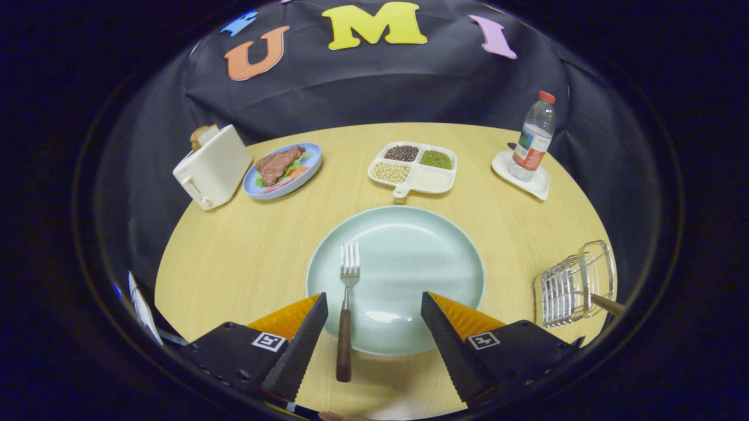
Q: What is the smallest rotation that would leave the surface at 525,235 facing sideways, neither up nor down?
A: 90 degrees
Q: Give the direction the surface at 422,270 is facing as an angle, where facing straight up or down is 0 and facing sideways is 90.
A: 3 degrees
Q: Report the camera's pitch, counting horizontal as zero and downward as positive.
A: 49 degrees
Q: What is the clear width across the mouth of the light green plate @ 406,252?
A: 18.9 cm
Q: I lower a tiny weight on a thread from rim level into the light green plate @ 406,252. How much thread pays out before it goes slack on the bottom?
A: 2.1 cm
